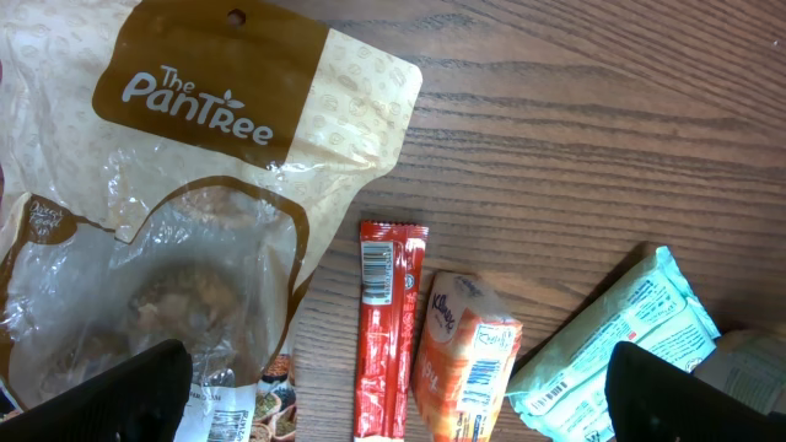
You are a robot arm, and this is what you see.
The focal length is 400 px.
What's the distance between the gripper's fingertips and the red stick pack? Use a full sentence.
The gap between the jaw tips and the red stick pack is about 10.3 centimeters.

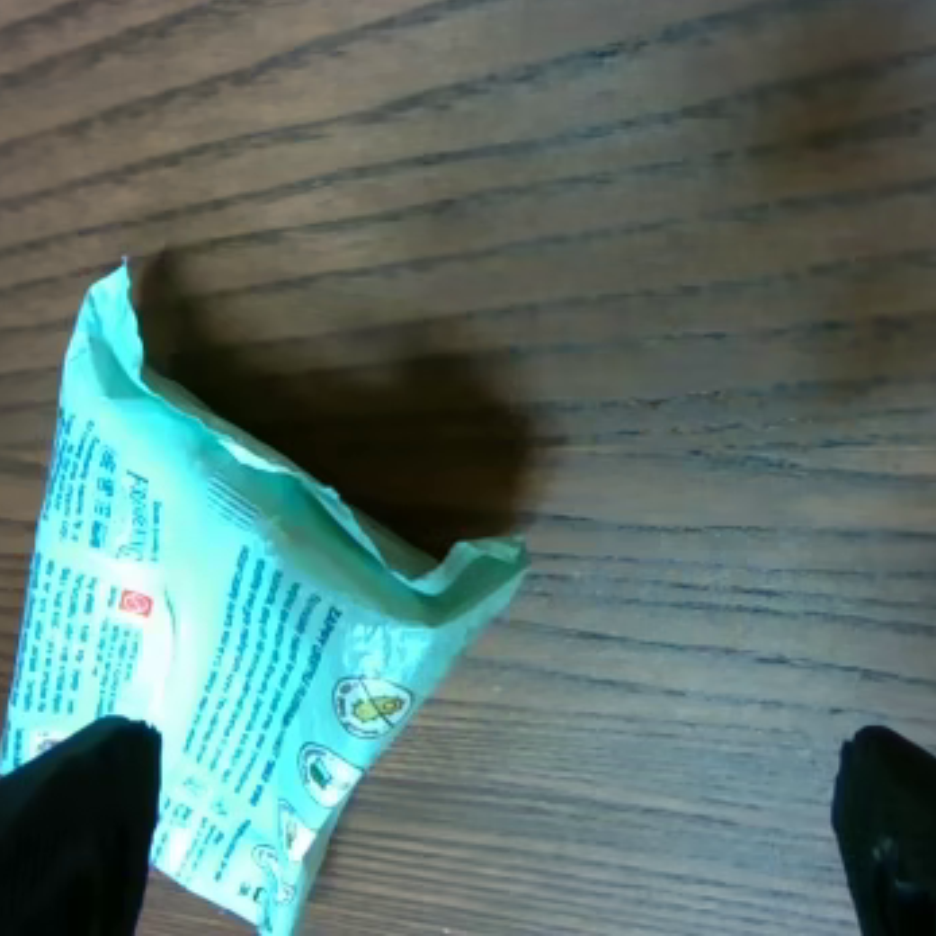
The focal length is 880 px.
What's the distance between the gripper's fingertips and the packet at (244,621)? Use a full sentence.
The gap between the jaw tips and the packet at (244,621) is about 5.5 centimeters.

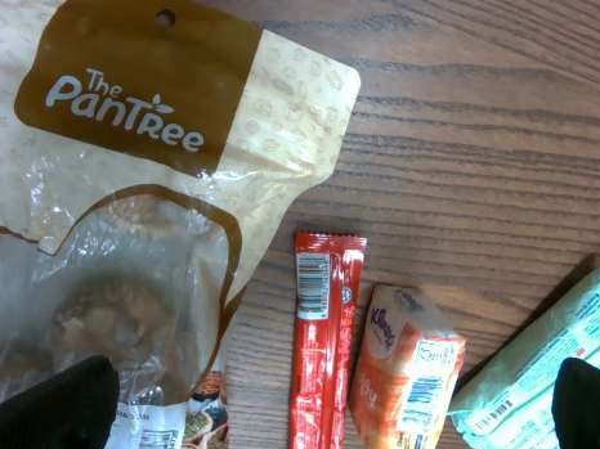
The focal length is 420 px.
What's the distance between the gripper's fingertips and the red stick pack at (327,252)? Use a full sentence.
The gap between the jaw tips and the red stick pack is about 10.3 centimeters.

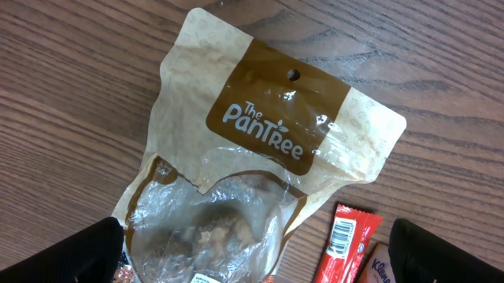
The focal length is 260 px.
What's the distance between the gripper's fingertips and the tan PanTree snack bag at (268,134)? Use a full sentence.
The gap between the jaw tips and the tan PanTree snack bag at (268,134) is about 7.1 centimeters.

